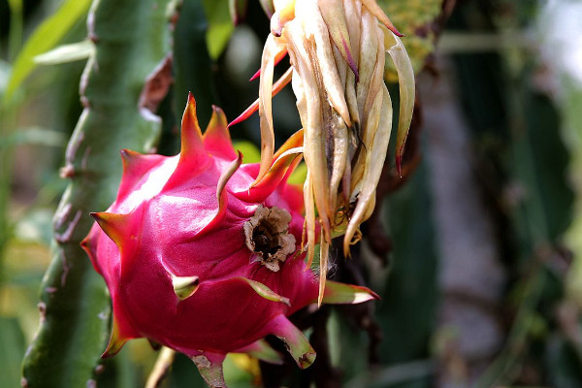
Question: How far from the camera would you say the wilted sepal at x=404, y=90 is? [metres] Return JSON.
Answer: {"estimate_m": 0.376}

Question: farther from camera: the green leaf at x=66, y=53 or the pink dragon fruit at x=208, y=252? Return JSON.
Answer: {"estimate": "green leaf"}

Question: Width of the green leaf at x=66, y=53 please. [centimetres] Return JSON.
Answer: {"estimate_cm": 1.1}

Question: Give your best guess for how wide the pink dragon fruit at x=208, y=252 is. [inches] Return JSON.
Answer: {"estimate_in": 4.0}

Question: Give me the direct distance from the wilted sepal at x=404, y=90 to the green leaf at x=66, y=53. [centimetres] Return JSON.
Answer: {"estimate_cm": 27.8}

